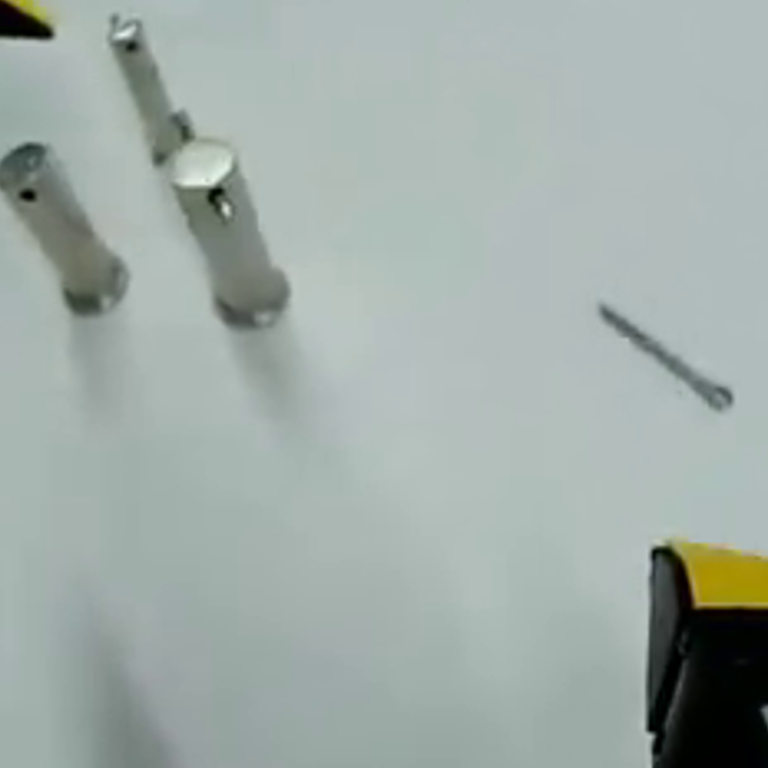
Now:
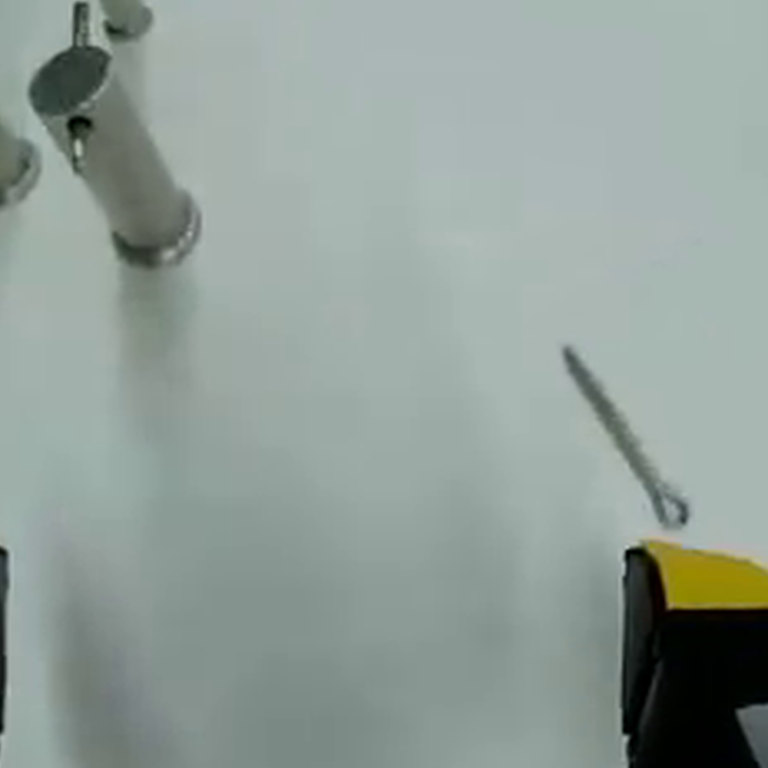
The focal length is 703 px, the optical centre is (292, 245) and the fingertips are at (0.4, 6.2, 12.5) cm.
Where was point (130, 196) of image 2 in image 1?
[239, 270]
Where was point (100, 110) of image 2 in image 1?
[229, 184]
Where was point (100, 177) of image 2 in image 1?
[223, 246]
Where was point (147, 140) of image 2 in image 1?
[251, 218]
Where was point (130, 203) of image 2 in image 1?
[243, 270]
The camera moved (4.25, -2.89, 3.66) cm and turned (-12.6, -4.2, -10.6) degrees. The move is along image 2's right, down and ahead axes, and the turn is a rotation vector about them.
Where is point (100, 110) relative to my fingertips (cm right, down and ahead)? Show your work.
Match in image 1: (229, 184)
Lens distortion: small
Corrected for the turn = (229, 184) rotated by (12.6, 4.2, 10.6) degrees = (306, 17)
Parallax in x = 306 - 100 = 206 px
Pixels from centre = 306 - 292 = 14 px
Depth = (focal length * move right - pixels from centre * move ahead) / parallax = (703 * 4.25 - 14 * 3.66) / 206 = (2987.75 - 51.24) / 206 = 2936.51 / 206 = 14.3 cm
Right of the camera ≈ -4.1 cm
Down from the camera ≈ -2.8 cm
Offset = (right, down, depth) - fingertips = (-4.1, -2.8, 14.3) - (0.4, 6.2, 12.5) = (-4.5, -9.0, 1.8) cm
Would the fingertips close on that exact spot? no
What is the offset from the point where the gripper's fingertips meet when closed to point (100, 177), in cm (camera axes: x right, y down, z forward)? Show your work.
Match in image 1: (223, 246)
Lens distortion: small
Corrected for the turn = (223, 246) rotated by (12.6, 4.2, 10.6) degrees = (289, 82)
Parallax in x = 289 - 100 = 189 px
Pixels from centre = 289 - 292 = -3 px
Depth = (focal length * move right - pixels from centre * move ahead) / parallax = (703 * 4.25 - (-3) * 3.66) / 189 = (2987.75 - (-10.98)) / 189 = 2998.73 / 189 = 15.9 cm
Right of the camera ≈ -4.5 cm
Down from the camera ≈ -1.6 cm
Offset = (right, down, depth) - fingertips = (-4.5, -1.6, 15.9) - (0.4, 6.2, 12.5) = (-4.9, -7.8, 3.4) cm
Would the fingertips close on that exact spot? no
